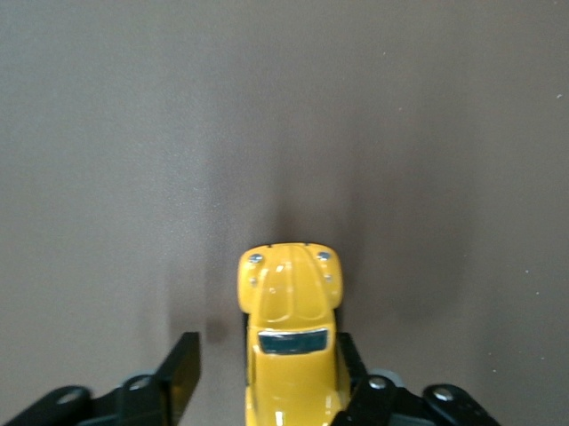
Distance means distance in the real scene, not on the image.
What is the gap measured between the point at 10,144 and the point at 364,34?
17.9 cm

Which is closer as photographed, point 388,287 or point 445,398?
point 445,398

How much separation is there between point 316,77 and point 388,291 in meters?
0.11

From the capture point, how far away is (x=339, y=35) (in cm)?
16.7

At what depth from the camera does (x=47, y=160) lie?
6.46 inches

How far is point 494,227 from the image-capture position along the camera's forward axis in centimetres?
17.6

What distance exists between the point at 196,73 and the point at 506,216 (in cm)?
17.2

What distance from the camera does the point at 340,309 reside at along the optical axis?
174 mm

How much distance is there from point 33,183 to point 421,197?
190 mm

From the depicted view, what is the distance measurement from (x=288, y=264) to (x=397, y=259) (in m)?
0.06

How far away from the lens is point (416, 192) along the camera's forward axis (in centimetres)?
17.3

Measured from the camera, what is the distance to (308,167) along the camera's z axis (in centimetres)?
17.0

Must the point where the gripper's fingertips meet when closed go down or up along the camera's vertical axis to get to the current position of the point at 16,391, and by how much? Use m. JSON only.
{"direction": "down", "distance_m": 0.024}

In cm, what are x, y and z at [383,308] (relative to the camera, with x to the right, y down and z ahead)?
(4.9, 4.7, 17.5)

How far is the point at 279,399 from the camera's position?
136 mm

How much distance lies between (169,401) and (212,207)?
0.09 meters

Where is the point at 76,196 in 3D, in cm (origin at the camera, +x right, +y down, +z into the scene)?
(-10.2, -1.0, 16.6)

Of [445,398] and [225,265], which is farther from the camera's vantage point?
[225,265]

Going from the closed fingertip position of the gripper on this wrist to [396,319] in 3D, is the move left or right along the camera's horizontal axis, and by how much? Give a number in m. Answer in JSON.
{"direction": "right", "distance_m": 0.066}

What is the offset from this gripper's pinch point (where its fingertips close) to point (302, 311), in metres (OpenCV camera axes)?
(0.017, -0.024, -0.026)

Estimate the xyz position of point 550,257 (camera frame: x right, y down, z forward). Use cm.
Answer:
(13.8, 2.1, 17.8)

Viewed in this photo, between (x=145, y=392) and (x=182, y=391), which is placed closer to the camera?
(x=145, y=392)

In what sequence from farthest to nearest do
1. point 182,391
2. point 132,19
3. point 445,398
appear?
point 132,19
point 182,391
point 445,398

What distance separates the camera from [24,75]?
0.530 feet

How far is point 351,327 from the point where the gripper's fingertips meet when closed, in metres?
0.04

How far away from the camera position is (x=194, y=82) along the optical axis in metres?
0.17

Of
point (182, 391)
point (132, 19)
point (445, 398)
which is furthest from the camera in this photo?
point (132, 19)
